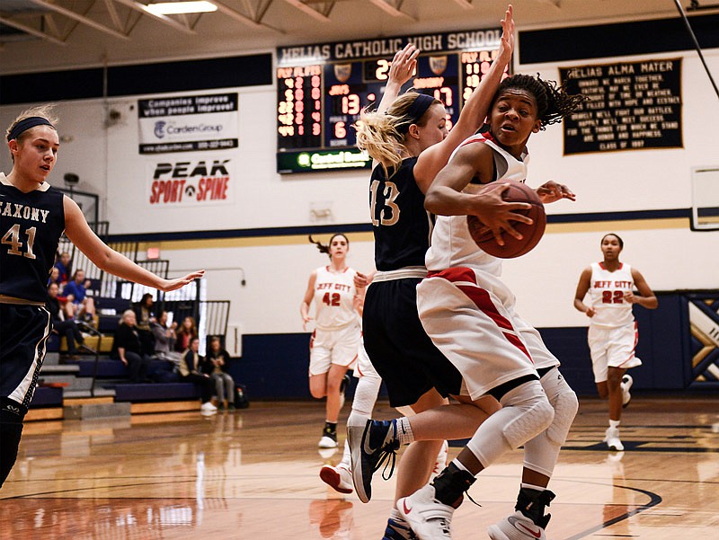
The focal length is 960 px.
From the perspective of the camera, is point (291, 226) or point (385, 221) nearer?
point (385, 221)

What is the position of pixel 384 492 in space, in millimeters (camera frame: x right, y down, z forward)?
(145, 1307, 5613)

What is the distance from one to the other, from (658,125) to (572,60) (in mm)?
1866

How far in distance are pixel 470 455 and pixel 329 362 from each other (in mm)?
5538

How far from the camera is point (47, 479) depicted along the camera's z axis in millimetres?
6613

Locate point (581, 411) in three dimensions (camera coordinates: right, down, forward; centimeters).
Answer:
(327, 209, 1408)

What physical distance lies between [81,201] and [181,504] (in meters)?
15.2

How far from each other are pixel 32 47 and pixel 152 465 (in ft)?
49.1

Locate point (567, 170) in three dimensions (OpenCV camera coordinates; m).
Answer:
(3.63, -1.74, 16.69)

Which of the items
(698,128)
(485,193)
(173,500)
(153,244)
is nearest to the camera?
(485,193)

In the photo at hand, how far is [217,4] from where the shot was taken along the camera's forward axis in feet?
53.7

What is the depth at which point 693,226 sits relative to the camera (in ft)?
52.1

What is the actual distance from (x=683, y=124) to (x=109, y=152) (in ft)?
36.1

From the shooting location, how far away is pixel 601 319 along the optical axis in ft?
28.9

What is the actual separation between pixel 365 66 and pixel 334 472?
12.7 m

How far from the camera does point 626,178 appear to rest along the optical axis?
1639 centimetres

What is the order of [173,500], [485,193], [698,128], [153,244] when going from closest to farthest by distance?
[485,193], [173,500], [698,128], [153,244]

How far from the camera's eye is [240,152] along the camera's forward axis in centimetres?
1842

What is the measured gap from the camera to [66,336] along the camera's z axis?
47.1 ft

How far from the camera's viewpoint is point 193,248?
18688mm

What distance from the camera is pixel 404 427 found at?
358 cm

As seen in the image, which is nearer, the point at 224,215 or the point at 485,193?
the point at 485,193
